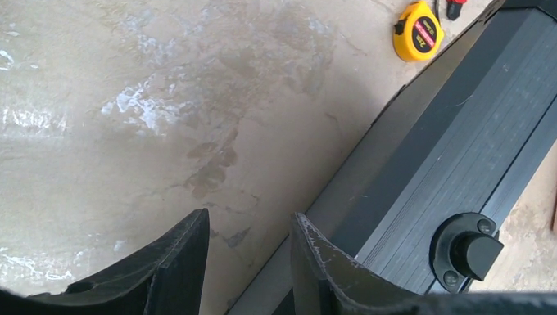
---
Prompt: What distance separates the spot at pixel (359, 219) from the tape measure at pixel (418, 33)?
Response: 13 in

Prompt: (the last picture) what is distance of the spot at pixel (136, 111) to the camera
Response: 12 in

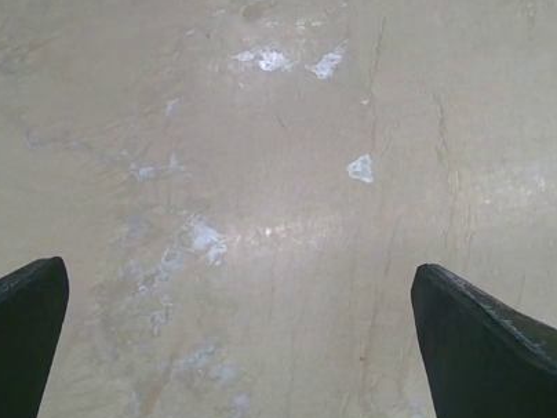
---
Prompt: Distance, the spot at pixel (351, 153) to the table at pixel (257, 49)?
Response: 4 in

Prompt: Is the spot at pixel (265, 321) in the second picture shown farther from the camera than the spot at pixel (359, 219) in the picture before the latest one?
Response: Yes

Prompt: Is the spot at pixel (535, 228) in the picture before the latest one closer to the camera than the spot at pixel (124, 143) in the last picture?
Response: No

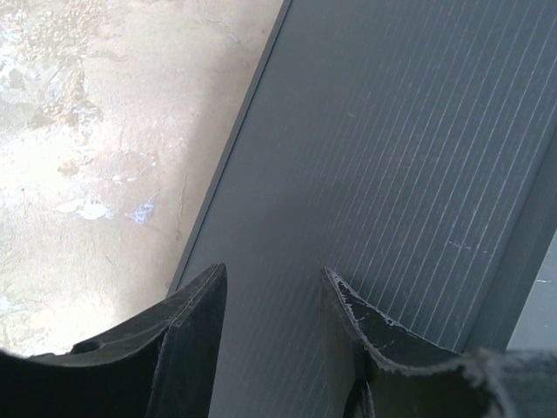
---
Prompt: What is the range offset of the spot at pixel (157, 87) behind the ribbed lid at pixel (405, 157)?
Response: 5 in

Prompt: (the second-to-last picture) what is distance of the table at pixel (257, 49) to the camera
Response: 15 in

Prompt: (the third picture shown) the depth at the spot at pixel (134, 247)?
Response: 12 in

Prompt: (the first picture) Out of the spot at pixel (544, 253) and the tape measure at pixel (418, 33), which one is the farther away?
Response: The spot at pixel (544, 253)

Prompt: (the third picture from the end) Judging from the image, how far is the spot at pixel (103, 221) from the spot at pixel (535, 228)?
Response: 26 in

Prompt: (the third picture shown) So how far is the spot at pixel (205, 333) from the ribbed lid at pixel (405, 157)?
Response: 4 in

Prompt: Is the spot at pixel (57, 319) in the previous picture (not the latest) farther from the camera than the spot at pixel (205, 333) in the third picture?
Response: Yes

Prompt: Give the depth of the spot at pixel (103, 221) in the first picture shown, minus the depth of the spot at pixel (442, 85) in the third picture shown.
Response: 5 in

